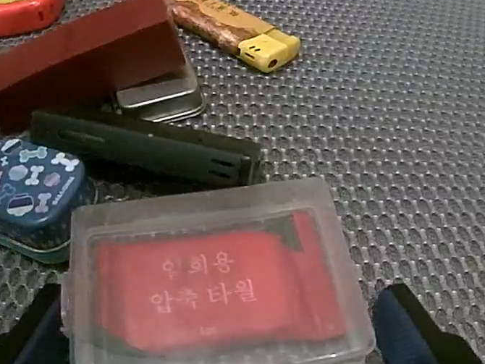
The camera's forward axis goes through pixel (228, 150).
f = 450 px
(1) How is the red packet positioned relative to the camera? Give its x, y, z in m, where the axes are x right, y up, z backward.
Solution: [-0.002, -0.032, -0.099]
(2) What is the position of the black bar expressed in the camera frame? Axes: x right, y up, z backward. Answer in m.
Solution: [-0.023, 0.003, -0.136]
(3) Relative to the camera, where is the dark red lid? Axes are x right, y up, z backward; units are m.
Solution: [-0.049, 0.035, -0.147]
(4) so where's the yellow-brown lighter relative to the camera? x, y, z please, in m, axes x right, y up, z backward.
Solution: [0.002, 0.060, -0.194]
